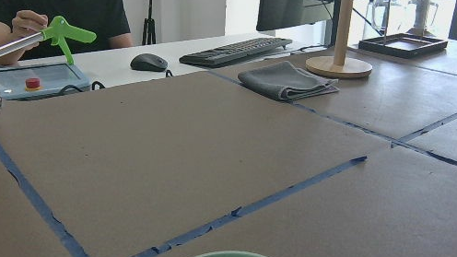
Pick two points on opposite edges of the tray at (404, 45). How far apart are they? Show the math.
Real span ≈ 22.3 cm
Edges: (358, 45), (446, 45)
Apparent span = 446 − 358 = 88 px
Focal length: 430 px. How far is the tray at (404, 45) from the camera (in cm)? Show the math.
Distance = focal length × real span ÷ apparent span = 430 × 22.3 ÷ 88 = 109.0 cm
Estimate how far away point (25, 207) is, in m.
0.375
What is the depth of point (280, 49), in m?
1.462
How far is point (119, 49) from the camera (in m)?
1.442
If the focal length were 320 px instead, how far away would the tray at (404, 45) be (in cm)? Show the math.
Distance = focal length × real span ÷ apparent span = 320 × 22.3 ÷ 88 = 81.1 cm
